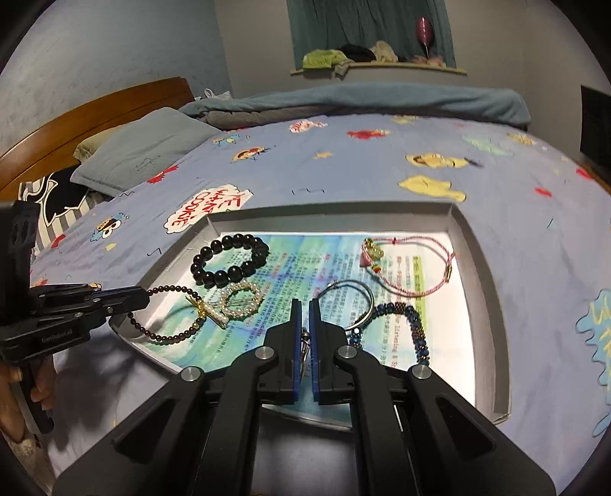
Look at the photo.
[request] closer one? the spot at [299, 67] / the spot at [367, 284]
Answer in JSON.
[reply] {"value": "spot at [367, 284]"}
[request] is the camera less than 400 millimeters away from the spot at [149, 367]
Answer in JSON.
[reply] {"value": true}
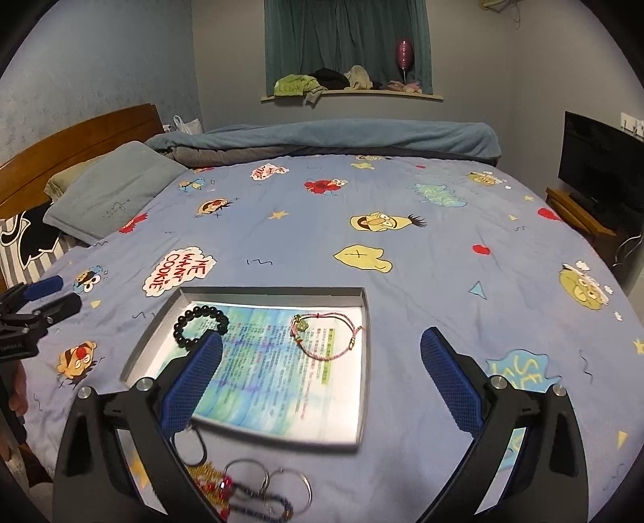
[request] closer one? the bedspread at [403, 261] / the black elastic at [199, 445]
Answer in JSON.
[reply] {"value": "black elastic"}
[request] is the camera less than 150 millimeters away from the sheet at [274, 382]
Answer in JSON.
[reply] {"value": false}
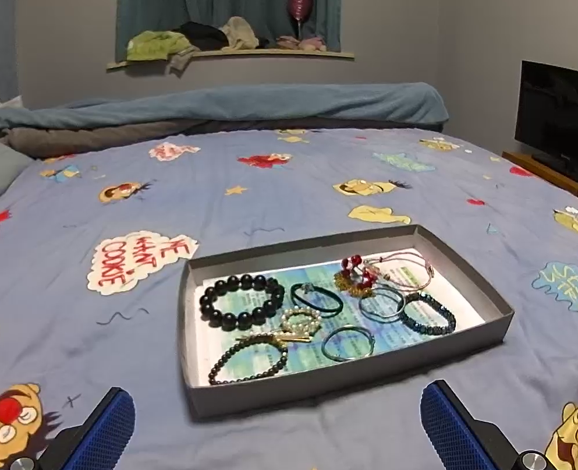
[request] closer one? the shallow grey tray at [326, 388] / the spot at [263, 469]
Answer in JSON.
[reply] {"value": "spot at [263, 469]"}
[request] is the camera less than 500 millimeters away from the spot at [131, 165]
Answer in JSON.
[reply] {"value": false}
